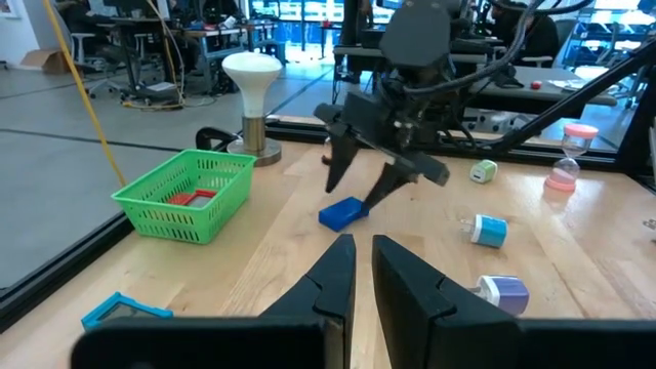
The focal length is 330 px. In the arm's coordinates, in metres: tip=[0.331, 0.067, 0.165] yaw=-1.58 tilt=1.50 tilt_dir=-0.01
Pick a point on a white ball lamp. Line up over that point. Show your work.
White ball lamp: pixel (252, 71)
Going straight down, the gripper lands: below the picture
Gap right in the picture ~ -0.128 m
Gap up in the picture ~ 0.430 m
Picture right, in the arm's axes = (cos(yaw), sin(yaw)) = (cos(-1.58), sin(-1.58)) = (-0.009, -1.000)
Picture up, in the arm's axes = (-sin(yaw), cos(yaw)) = (1.000, -0.009)
Move = gap right * picture right + gap up * picture up = -0.128 * (-0.009, -1.000) + 0.430 * (1.000, -0.009) = (0.431, 0.124) m
Target = tip + move = (0.331, 0.067) + (0.431, 0.124) = (0.762, 0.191) m
Distance to move = sqrt(0.431**2 + 0.124**2) = 0.448 m
Lined up before moving (within 0.02 m)? 0.448 >= 0.02, so no
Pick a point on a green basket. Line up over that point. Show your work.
Green basket: pixel (185, 195)
Going straight down, the gripper lands: below the picture
Gap right in the picture ~ -0.205 m
Gap up in the picture ~ 0.309 m
Picture right, in the arm's axes = (cos(yaw), sin(yaw)) = (cos(-1.58), sin(-1.58)) = (-0.009, -1.000)
Picture up, in the arm's axes = (-sin(yaw), cos(yaw)) = (1.000, -0.009)
Move = gap right * picture right + gap up * picture up = -0.205 * (-0.009, -1.000) + 0.309 * (1.000, -0.009) = (0.311, 0.202) m
Target = tip + move = (0.331, 0.067) + (0.311, 0.202) = (0.642, 0.269) m
Distance to move = sqrt(0.311**2 + 0.202**2) = 0.371 m
Lined up before moving (within 0.02 m)? 0.371 >= 0.02, so no
